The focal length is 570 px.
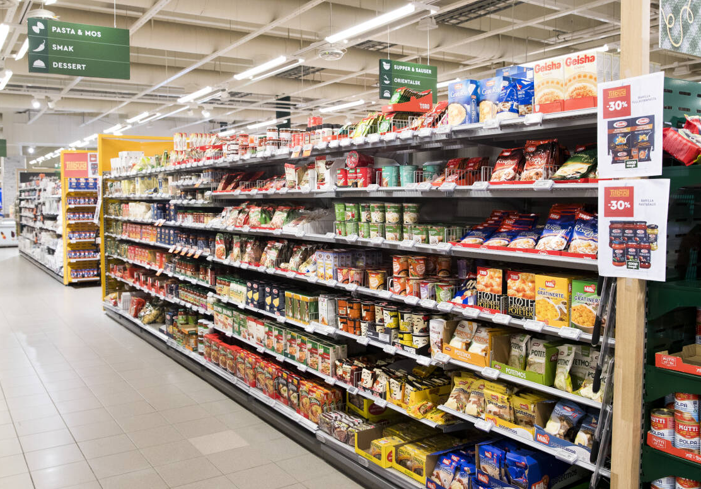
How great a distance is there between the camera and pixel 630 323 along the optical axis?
219 centimetres

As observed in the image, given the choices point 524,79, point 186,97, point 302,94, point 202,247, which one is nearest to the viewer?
point 524,79

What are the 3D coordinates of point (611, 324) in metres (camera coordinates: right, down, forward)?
(1.05, 0.32, 2.30)

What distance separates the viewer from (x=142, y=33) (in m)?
11.7

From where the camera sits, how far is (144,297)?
8.68 m

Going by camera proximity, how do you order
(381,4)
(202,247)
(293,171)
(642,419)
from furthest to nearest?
(381,4) → (202,247) → (293,171) → (642,419)

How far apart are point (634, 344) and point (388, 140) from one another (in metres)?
1.85

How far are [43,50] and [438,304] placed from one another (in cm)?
631

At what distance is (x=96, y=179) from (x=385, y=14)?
787cm

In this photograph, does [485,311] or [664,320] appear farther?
[485,311]

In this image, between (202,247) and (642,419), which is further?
(202,247)

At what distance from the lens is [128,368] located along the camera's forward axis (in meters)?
6.47

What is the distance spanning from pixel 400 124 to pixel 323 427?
2240mm

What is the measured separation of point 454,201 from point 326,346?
4.71ft

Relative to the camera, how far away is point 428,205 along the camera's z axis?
4.08 meters

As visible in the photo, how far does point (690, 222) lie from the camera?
2.31m

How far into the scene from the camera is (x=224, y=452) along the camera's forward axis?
428 centimetres

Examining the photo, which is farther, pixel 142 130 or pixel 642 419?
pixel 142 130

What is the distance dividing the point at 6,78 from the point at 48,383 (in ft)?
27.9

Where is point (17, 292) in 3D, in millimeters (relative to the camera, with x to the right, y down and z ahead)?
(-6649, 964, 11459)

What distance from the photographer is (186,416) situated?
500cm

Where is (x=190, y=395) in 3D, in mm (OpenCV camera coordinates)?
(-1557, 1465, 5566)

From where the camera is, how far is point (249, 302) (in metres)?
5.33
